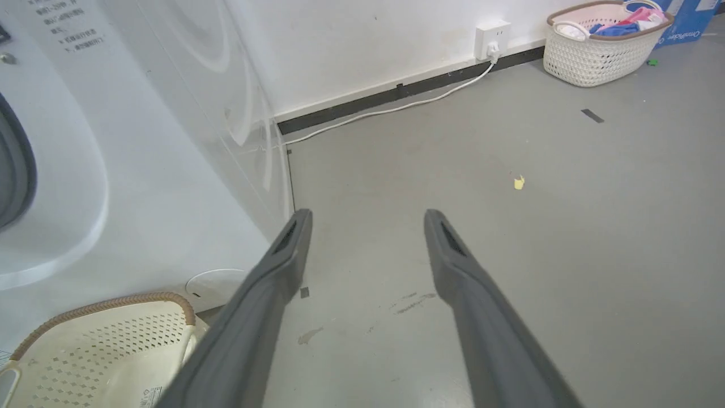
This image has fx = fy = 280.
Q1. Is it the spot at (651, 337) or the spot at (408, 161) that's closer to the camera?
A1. the spot at (651, 337)

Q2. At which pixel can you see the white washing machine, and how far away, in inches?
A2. (141, 142), 9.9in

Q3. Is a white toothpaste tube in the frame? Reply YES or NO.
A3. NO

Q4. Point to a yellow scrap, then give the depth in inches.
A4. (519, 182), 24.0in

